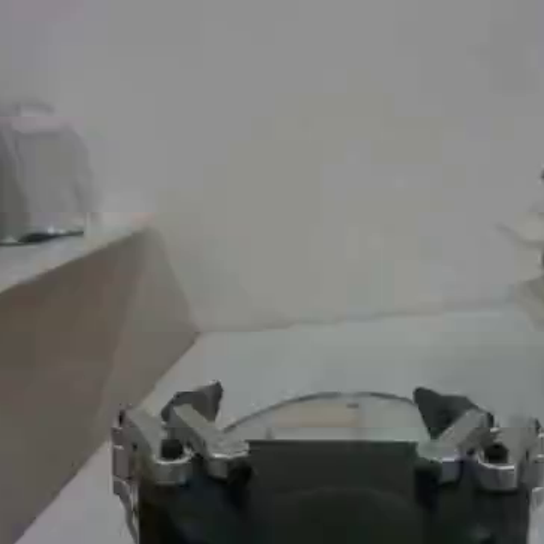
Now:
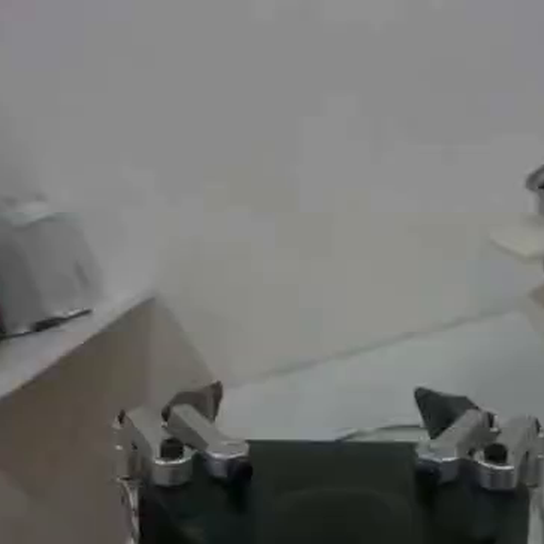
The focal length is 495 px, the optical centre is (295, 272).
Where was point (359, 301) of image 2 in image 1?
[350, 268]
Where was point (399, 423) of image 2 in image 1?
[371, 390]
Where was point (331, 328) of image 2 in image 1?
[317, 290]
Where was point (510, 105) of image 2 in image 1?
[536, 98]
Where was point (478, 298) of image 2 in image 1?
[467, 285]
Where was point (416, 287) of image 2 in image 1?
[408, 264]
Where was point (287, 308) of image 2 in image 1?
[278, 263]
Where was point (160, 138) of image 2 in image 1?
[179, 68]
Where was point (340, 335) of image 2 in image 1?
[325, 298]
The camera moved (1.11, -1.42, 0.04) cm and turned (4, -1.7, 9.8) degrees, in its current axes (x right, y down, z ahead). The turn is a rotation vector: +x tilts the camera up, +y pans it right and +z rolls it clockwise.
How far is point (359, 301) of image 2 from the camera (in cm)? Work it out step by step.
Match in image 1: (350, 268)
Lens distortion: small
Without the rotation = (350, 268) rotated by (-4, 1.7, -9.8) degrees = (366, 292)
Parallax in y = 292 - 301 = -9 px, too small to triangulate
Estimated depth ≈ 77.0 cm
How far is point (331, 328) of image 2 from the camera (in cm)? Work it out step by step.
Match in image 1: (317, 290)
Lens distortion: small
Without the rotation = (317, 290) rotated by (-4, 1.7, -9.8) degrees = (338, 319)
Parallax in y = 319 - 328 = -9 px, too small to triangulate
Estimated depth ≈ 79.1 cm
